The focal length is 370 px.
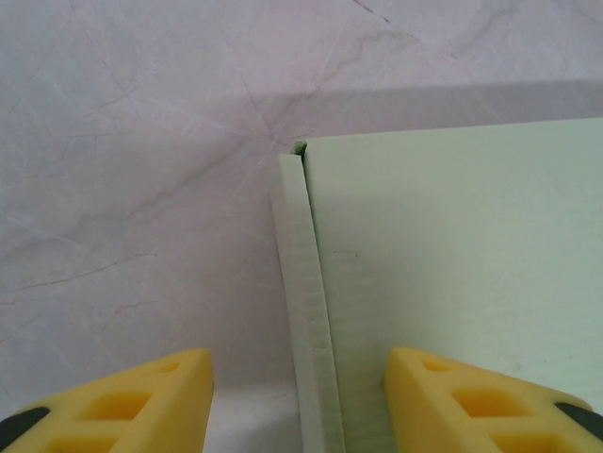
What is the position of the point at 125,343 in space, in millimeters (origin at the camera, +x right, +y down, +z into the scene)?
(-56, 38, 121)

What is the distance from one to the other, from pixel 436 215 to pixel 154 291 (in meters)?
0.093

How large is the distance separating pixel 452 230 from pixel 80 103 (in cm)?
13.0

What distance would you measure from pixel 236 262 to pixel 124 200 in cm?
4.3

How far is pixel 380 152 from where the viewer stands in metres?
0.112

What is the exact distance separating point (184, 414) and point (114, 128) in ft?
0.325

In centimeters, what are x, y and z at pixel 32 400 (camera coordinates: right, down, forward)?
(-8.2, 5.4, 11.4)

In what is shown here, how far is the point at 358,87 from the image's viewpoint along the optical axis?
0.144 metres

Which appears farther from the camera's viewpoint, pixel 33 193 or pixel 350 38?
pixel 350 38

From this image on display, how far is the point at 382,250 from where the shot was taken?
0.103 metres

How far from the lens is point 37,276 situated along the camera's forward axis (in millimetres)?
119

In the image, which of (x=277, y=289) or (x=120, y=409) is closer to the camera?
(x=120, y=409)

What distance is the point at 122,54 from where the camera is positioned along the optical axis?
0.132 metres

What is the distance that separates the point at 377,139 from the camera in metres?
0.114

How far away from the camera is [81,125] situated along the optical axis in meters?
0.127

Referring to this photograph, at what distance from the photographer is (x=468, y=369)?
0.250 ft

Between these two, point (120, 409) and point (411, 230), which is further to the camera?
point (411, 230)

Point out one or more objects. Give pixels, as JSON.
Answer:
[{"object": "narrow strip", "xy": [306, 311]}]
